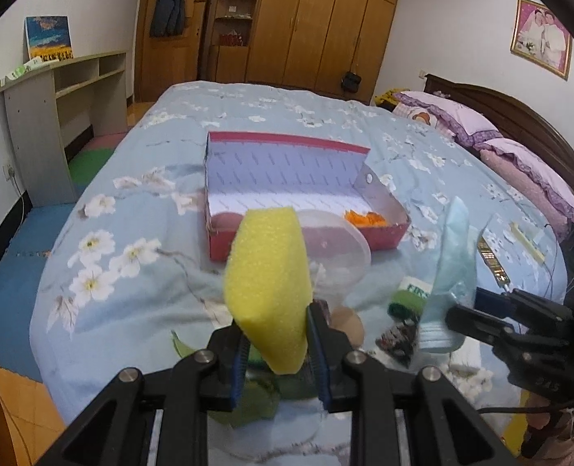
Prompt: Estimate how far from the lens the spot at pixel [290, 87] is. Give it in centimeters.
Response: 257.9

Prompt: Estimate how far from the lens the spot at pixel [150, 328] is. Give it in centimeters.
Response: 20.1

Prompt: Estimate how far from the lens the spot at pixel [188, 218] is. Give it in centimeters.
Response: 31.9

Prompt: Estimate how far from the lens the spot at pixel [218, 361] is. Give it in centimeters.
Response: 7.5

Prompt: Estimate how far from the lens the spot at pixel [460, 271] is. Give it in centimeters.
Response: 14.8

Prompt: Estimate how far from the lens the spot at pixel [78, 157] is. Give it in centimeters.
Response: 134.3

